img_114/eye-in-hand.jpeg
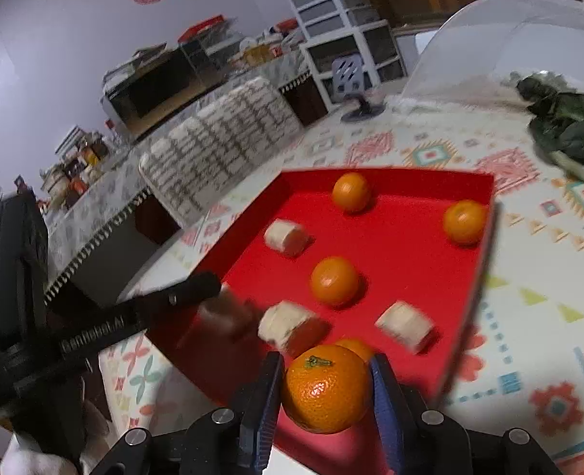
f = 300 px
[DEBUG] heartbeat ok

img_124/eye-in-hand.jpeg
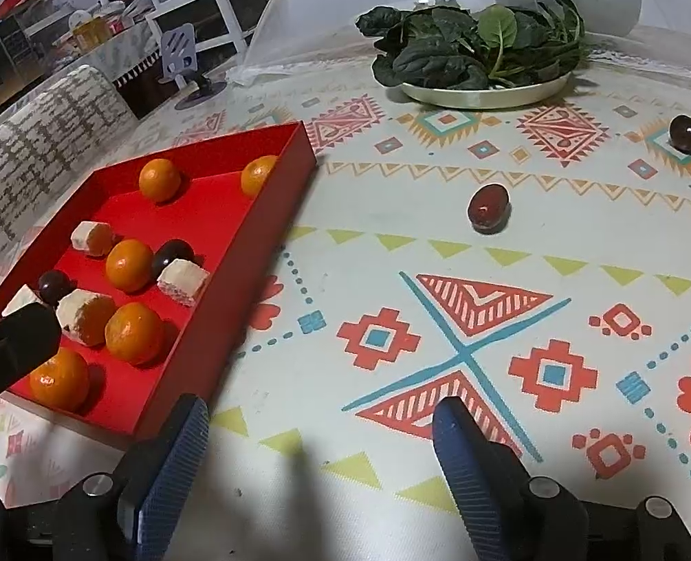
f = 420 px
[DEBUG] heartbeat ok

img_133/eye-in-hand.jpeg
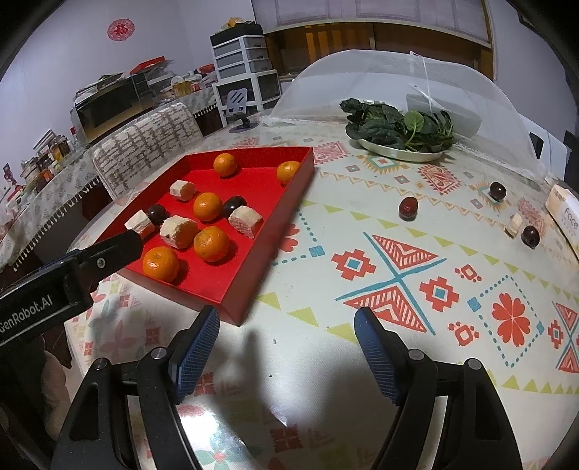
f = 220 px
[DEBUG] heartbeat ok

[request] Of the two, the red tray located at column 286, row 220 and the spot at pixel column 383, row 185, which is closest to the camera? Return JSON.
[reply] {"result": "red tray located at column 286, row 220"}
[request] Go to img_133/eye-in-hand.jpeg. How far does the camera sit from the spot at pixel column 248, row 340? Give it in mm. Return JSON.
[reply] {"result_mm": 149}
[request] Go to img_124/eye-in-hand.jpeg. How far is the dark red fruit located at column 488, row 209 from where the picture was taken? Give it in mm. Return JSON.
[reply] {"result_mm": 209}
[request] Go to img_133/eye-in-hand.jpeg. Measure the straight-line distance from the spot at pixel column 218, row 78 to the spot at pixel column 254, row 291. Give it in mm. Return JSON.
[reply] {"result_mm": 1731}
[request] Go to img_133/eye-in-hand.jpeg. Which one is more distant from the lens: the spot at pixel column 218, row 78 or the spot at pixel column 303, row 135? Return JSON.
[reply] {"result": "spot at pixel column 218, row 78"}
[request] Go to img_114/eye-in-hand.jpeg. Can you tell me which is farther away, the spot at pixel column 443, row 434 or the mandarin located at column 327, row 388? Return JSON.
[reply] {"result": "mandarin located at column 327, row 388"}
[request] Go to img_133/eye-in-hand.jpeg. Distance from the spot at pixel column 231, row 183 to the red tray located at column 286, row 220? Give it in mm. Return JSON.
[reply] {"result_mm": 133}
